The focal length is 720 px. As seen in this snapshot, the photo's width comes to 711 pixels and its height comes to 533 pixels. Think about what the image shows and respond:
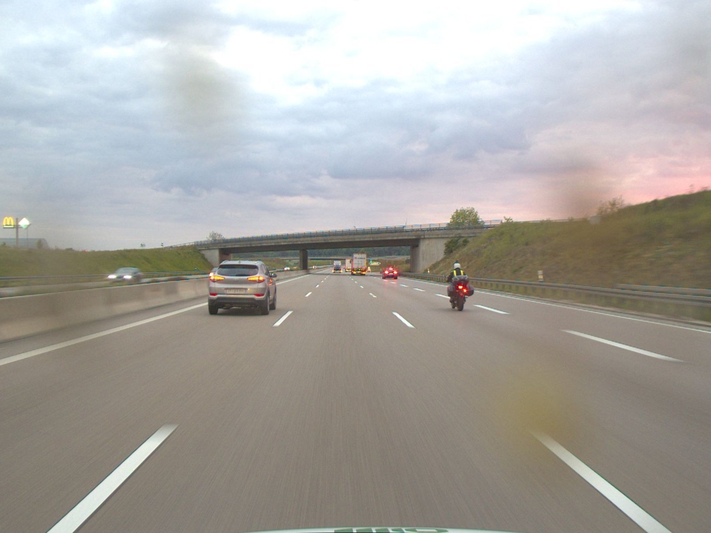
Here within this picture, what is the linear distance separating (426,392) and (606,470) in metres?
3.66

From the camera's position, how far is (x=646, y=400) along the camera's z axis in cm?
874

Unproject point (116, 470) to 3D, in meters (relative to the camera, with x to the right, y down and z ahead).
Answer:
(-1.85, 1.50, 5.54)

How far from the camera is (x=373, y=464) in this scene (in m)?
5.75

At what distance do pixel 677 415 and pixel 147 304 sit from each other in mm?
19488

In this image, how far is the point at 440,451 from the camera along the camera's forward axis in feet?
20.4

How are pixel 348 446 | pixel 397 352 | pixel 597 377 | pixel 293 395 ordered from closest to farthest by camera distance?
pixel 348 446
pixel 293 395
pixel 597 377
pixel 397 352

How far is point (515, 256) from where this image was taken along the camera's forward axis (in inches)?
2786

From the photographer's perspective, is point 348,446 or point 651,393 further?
point 651,393

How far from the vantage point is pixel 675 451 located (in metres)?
6.31

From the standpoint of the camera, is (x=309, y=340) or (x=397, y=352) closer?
(x=397, y=352)

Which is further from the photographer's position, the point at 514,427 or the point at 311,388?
the point at 311,388

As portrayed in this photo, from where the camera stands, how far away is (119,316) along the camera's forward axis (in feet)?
68.1

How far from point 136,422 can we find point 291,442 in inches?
72.9

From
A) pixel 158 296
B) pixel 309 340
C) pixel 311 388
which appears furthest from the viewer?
pixel 158 296

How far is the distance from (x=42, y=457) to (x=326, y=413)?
2970 mm

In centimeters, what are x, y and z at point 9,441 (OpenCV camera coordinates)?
(-312, 151, 646)

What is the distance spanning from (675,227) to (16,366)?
116 ft

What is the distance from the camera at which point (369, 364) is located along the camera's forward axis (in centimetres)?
1185

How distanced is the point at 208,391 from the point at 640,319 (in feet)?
60.1

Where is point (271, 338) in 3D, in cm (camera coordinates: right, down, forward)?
(-187, 153, 1599)

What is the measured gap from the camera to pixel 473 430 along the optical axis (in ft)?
23.2

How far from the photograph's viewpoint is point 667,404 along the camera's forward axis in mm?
8524
